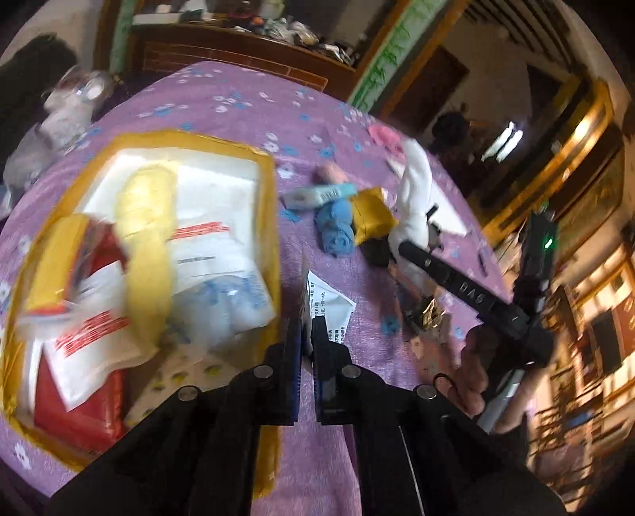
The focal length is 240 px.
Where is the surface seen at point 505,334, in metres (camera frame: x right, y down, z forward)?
(0.143, 0.052, 0.126)

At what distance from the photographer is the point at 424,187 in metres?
0.210

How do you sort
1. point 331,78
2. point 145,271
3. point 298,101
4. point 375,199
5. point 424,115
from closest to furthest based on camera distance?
point 145,271 → point 375,199 → point 298,101 → point 331,78 → point 424,115

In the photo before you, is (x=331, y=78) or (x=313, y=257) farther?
(x=331, y=78)

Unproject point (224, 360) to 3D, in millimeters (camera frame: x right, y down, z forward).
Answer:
(-50, 61, 136)

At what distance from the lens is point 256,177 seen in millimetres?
257

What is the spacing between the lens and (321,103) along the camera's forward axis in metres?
0.529

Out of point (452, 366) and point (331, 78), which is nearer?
point (452, 366)

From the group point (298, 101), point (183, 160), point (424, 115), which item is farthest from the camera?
point (424, 115)

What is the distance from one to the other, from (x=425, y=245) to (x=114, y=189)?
1.032ft

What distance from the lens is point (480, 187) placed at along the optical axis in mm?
1864

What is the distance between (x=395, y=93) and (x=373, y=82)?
145mm

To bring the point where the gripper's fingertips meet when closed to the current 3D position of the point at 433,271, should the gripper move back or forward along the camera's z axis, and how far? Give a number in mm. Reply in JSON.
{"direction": "forward", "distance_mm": 49}

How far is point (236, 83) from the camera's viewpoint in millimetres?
433

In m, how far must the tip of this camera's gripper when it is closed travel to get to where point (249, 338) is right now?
0.045

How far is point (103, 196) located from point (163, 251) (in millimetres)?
125

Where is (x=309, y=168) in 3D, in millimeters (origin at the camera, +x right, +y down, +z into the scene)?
(5, -124, 311)

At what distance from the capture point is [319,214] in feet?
0.876

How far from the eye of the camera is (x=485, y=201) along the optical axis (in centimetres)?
178.5

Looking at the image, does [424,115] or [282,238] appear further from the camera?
[424,115]

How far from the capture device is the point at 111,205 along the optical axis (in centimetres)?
17.2

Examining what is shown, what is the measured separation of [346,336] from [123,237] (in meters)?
0.197

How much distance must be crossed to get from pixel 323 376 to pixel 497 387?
0.178 metres

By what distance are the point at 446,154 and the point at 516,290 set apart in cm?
341.1

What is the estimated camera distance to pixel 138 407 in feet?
0.317

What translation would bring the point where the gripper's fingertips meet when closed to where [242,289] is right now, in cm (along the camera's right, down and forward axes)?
(-4.0, -1.7, 2.0)

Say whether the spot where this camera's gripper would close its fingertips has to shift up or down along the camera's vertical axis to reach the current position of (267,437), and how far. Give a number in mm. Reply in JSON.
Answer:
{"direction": "down", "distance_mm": 58}
